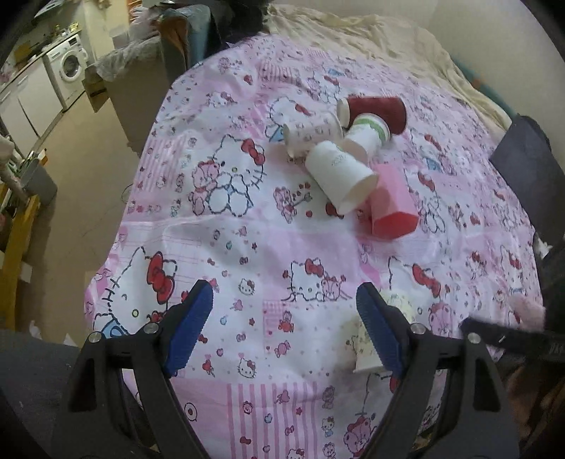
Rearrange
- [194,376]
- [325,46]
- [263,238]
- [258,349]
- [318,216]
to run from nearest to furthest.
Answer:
[194,376] → [258,349] → [263,238] → [318,216] → [325,46]

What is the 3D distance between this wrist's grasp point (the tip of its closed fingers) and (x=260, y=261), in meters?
0.104

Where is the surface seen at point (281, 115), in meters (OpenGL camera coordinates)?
(-0.004, 0.198, -0.352)

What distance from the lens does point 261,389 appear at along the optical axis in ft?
0.493

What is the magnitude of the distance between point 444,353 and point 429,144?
0.519 m

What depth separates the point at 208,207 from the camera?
0.239 meters

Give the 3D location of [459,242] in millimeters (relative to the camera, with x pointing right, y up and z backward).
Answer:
(320, -29, -300)

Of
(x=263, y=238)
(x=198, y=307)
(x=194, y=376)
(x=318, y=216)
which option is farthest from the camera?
(x=318, y=216)

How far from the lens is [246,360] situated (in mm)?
165

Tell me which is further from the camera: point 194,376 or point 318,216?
point 318,216

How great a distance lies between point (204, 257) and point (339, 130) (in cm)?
23.9

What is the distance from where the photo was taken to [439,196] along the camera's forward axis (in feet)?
1.120

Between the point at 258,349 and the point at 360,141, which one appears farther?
the point at 360,141

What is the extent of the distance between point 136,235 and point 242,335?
0.606 feet

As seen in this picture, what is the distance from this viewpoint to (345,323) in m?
0.206

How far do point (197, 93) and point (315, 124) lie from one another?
0.249 metres

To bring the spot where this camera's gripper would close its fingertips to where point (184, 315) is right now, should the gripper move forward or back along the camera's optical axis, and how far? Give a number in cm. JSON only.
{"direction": "back", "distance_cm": 5.1}

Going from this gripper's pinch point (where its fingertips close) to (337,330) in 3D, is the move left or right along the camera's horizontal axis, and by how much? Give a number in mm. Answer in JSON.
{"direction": "right", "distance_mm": 55}

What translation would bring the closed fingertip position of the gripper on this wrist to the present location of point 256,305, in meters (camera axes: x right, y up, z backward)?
(-0.027, -0.043, -0.073)

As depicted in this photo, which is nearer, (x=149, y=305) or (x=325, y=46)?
(x=149, y=305)

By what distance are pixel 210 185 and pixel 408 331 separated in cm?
24.7

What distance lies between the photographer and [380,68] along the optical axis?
64.0cm

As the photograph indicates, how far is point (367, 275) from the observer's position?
0.249 meters

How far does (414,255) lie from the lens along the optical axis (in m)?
0.273

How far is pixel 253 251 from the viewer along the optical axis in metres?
0.234

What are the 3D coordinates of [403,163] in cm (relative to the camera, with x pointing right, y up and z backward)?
(23.2, 12.2, -36.3)

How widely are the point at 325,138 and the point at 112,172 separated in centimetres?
115.9
